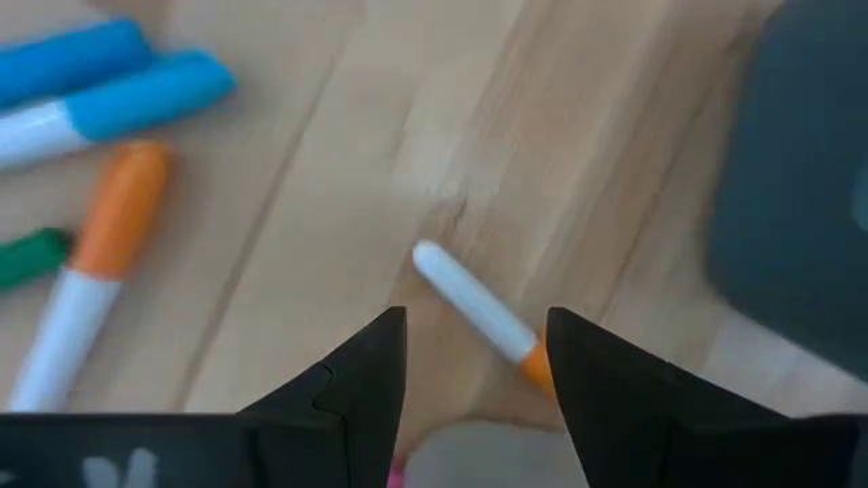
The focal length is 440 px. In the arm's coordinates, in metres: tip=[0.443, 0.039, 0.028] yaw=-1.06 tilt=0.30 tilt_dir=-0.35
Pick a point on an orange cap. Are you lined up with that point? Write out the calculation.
Orange cap: at (537, 366)
Where the gripper would land: (449, 291)
Error right in the image ≈ 0.030 m
Error up in the image ≈ -0.027 m
Image right, in the arm's axes = (cos(yaw), sin(yaw)) = (cos(-1.06), sin(-1.06)) = (0.489, -0.872)
Image up, in the arm's axes = (-sin(yaw), cos(yaw)) = (0.872, 0.489)
Move = error right × image right + error up × image up = 0.030 × (0.489, -0.872) + (-0.027) × (0.872, 0.489) = (-0.009, -0.039) m
New position = tip + move = (0.443, 0.039) + (-0.009, -0.039) = (0.434, 0.000) m
Distance to move = √((-0.009)² + (-0.039)²) = 0.040 m
Lined up (within 0.02 m)? 0.040 ≥ 0.02, so no
